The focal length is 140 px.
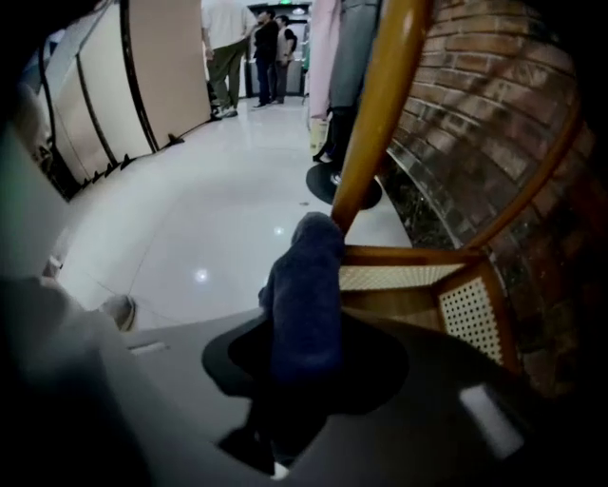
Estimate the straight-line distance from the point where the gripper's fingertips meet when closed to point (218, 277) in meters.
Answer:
0.25

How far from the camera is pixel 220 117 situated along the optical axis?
1191 mm

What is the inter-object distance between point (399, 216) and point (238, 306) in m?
0.48

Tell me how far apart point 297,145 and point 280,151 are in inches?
5.09

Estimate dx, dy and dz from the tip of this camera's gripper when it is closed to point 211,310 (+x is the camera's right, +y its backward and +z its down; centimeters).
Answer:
(-18.0, -13.2, 9.1)

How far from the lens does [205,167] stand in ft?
1.80

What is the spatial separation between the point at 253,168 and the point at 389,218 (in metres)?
0.53

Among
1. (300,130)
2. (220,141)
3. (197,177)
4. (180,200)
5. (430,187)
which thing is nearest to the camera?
(430,187)

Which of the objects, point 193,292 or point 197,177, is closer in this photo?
point 193,292

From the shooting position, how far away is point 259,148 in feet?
2.16

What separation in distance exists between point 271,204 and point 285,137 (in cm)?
62.4

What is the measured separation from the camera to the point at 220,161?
581 millimetres

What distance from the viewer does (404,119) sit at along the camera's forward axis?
0.35 metres

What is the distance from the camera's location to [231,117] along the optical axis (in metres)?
1.25

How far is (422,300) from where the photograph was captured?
0.691 feet

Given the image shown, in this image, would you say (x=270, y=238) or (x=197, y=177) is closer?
(x=270, y=238)

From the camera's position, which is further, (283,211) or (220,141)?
(220,141)

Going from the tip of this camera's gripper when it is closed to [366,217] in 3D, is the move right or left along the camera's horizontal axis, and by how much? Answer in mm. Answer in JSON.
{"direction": "right", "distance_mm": 185}

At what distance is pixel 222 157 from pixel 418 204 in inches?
32.74

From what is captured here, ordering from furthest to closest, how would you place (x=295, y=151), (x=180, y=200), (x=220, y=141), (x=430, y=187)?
(x=220, y=141), (x=295, y=151), (x=180, y=200), (x=430, y=187)

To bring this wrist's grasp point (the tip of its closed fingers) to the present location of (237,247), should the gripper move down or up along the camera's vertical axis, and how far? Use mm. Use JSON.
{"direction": "up", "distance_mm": 30}

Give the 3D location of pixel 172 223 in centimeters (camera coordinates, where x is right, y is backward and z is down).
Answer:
(-42.0, -35.7, -4.8)

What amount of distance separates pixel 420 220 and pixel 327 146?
1.510 ft

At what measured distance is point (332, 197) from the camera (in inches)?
16.86

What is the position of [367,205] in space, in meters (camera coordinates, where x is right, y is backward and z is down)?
(0.192, -0.416, -0.100)

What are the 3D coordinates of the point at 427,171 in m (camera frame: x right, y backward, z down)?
(0.328, -0.291, -0.177)

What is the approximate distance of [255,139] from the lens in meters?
0.75
